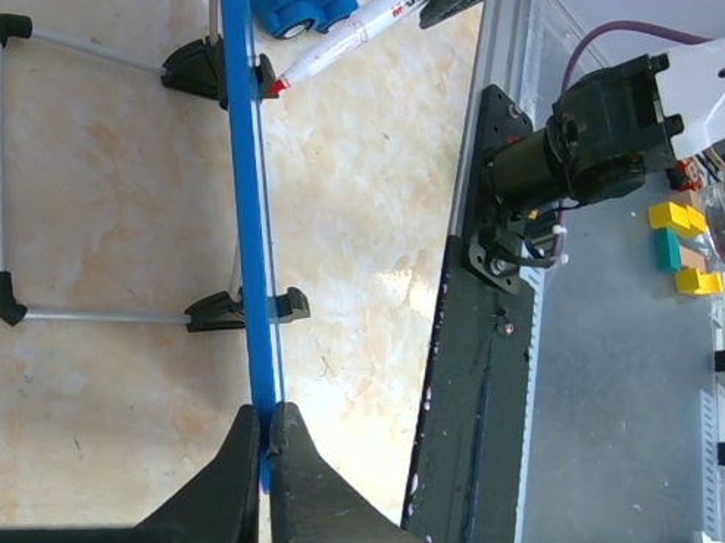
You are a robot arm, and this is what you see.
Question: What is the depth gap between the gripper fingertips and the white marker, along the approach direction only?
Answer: 11.6 centimetres

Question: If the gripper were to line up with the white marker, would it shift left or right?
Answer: right

